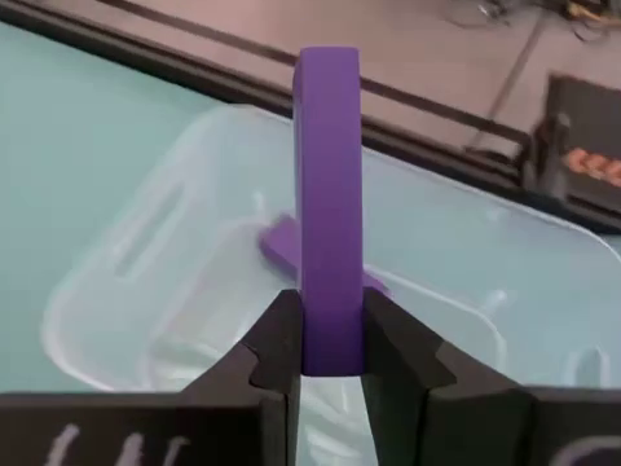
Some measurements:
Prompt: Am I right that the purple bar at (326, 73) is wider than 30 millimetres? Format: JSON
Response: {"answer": false}

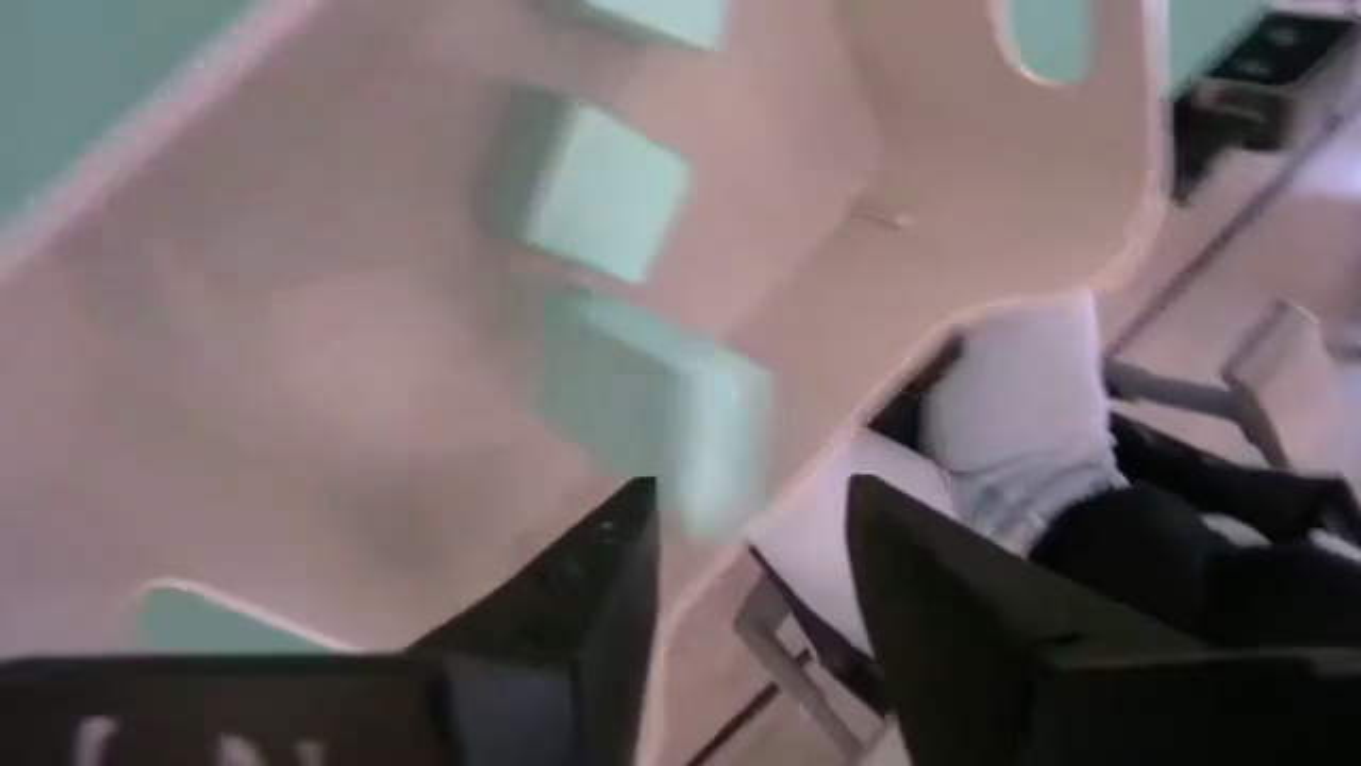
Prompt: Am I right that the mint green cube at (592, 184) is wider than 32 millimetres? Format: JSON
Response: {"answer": true}

